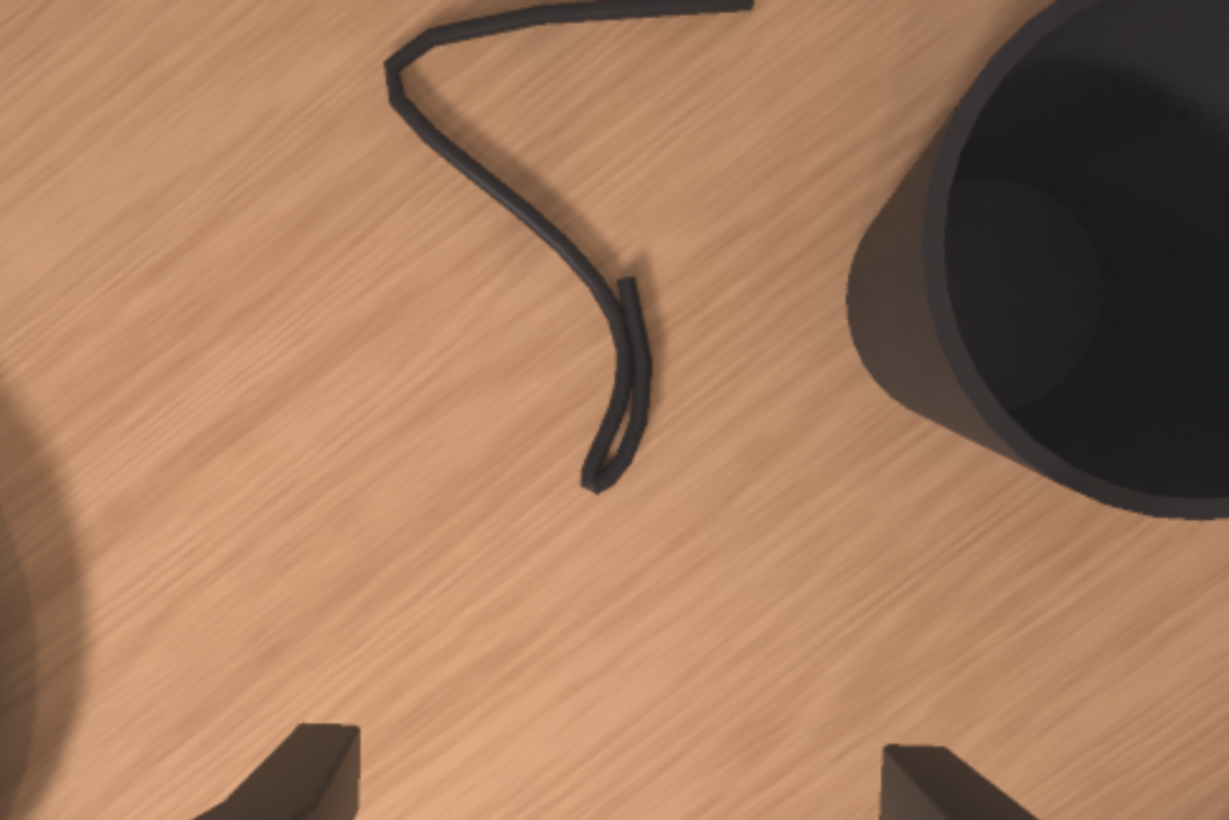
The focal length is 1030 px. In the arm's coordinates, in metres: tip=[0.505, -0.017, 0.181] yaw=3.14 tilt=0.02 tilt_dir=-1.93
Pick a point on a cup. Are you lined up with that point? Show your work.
Cup: at (1123, 257)
Where the gripper would land: (588, 631)
Offset right in the image: about 0.103 m
Offset up in the image: about 0.080 m
Image right, in the arm's axes = (cos(yaw), sin(yaw)) = (cos(3.14), sin(3.14)) = (-1.000, 0.002)
Image up, in the arm's axes = (-sin(yaw), cos(yaw)) = (-0.002, -1.000)
Move = offset right * image right + offset up * image up = 0.103 * (-1.000, 0.002) + 0.080 * (-0.002, -1.000) = (-0.103, -0.080) m
Target = tip + move = (0.505, -0.017) + (-0.103, -0.080) = (0.402, -0.097) m
Length of the move = sqrt((-0.103)^2 + (-0.080)^2) = 0.130 m
Lined up (within 0.02 m)? 0.130 >= 0.02, so no
